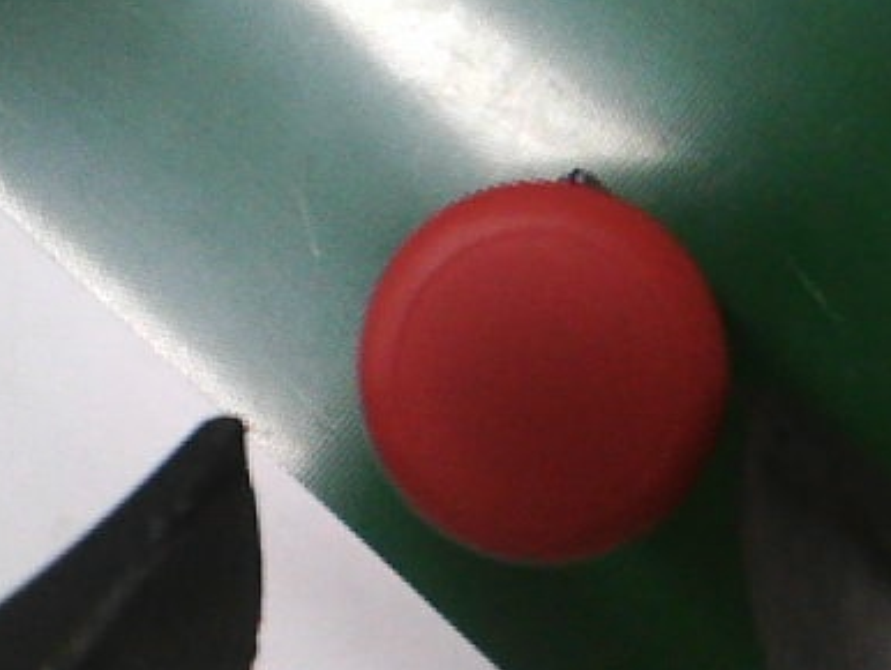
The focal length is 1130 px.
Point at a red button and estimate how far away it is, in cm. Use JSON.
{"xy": [548, 370], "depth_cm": 12.8}
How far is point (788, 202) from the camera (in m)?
0.188
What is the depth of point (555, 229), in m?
0.129
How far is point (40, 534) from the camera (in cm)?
27.1
